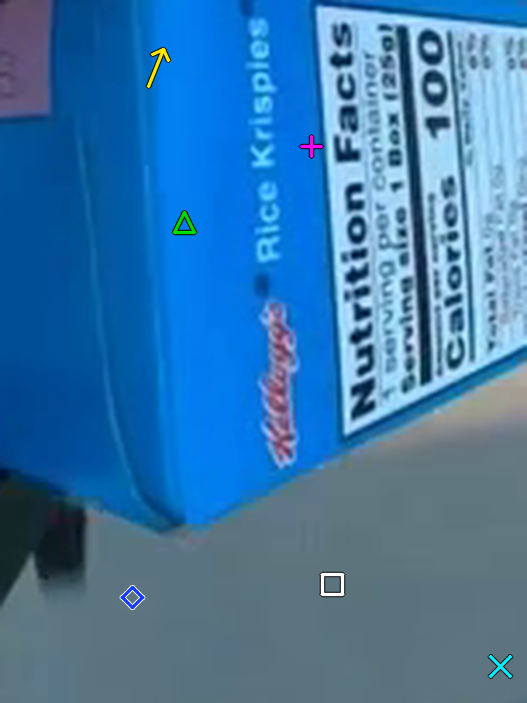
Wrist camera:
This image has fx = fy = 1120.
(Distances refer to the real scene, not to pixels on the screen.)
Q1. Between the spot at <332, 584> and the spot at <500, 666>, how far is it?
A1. 0.32 meters.

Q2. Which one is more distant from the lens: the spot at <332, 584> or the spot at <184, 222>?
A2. The spot at <332, 584>.

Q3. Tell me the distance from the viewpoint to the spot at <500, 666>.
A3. 1.78 meters.

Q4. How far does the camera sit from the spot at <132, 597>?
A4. 1.61 meters.

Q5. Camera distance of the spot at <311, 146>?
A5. 0.08 meters.

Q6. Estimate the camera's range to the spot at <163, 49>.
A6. 0.07 meters.

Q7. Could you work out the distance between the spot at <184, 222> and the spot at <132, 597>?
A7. 1.58 meters.

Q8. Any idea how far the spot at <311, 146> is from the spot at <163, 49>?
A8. 0.02 meters.

